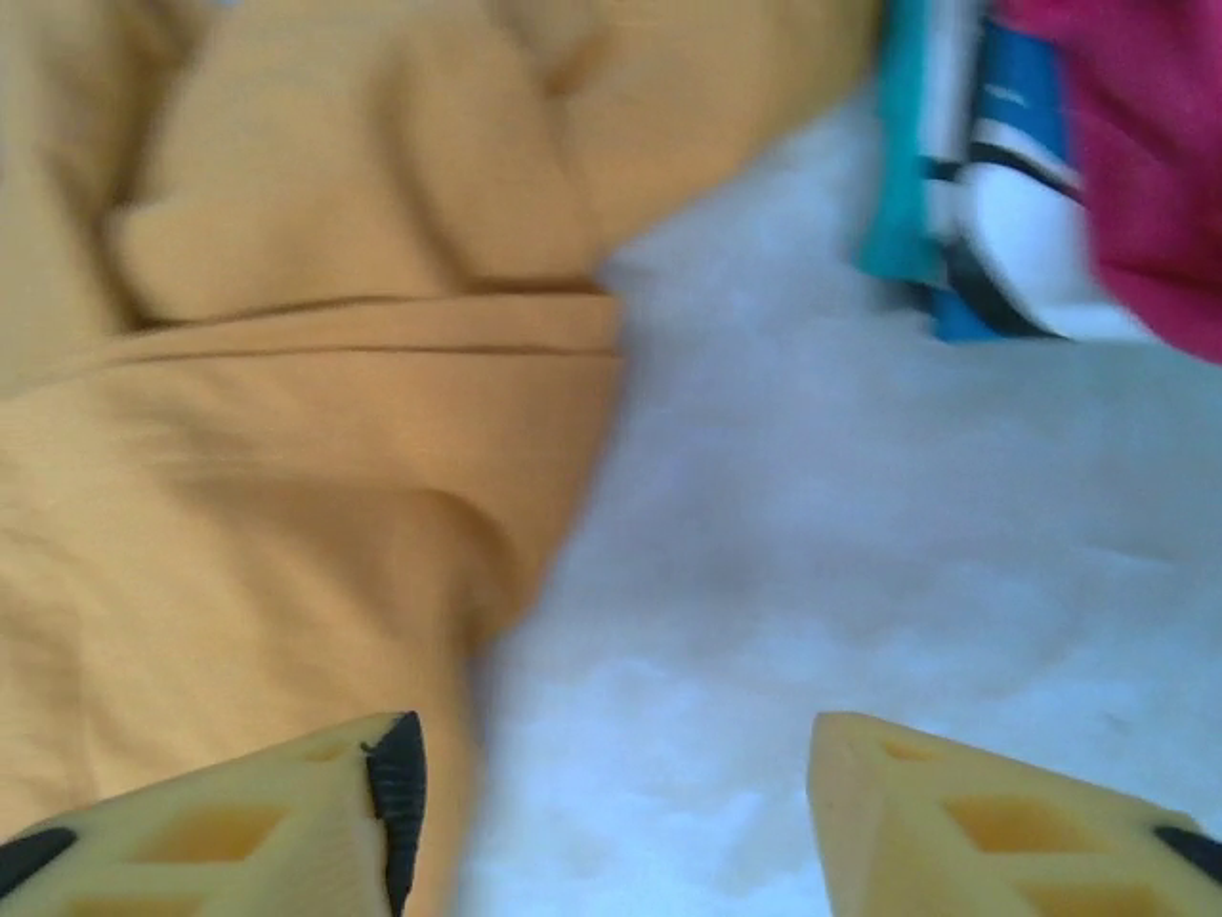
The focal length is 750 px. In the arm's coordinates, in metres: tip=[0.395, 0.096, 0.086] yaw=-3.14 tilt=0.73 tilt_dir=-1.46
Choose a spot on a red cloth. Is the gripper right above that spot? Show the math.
Red cloth: pixel (1142, 58)
Spot straight below the gripper: (646, 720)
Error right in the image ≈ 0.086 m
Error up in the image ≈ 0.105 m
Image right, in the arm's axes = (cos(yaw), sin(yaw)) = (cos(-3.14), sin(-3.14)) = (-1.000, -0.002)
Image up, in the arm's axes = (-sin(yaw), cos(yaw)) = (0.002, -1.000)
Move = error right * image right + error up * image up = 0.086 * (-1.000, -0.002) + 0.105 * (0.002, -1.000) = (-0.086, -0.105) m
New position = tip + move = (0.395, 0.096) + (-0.086, -0.105) = (0.309, -0.009) m
Length of the move = sqrt((-0.086)^2 + (-0.105)^2) = 0.136 m
Lined up (within 0.02 m)? 0.136 >= 0.02, so no
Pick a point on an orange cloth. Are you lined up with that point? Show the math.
Orange cloth: pixel (291, 339)
Spot straight below the gripper: (646, 720)
Error right in the image ≈ -0.077 m
Error up in the image ≈ 0.082 m
Image right, in the arm's axes = (cos(yaw), sin(yaw)) = (cos(-3.14), sin(-3.14)) = (-1.000, -0.002)
Image up, in the arm's axes = (-sin(yaw), cos(yaw)) = (0.002, -1.000)
Move = error right * image right + error up * image up = -0.077 * (-1.000, -0.002) + 0.082 * (0.002, -1.000) = (0.077, -0.082) m
New position = tip + move = (0.395, 0.096) + (0.077, -0.082) = (0.472, 0.014) m
Length of the move = sqrt(0.077^2 + (-0.082)^2) = 0.112 m
Lined up (within 0.02 m)? 0.112 >= 0.02, so no
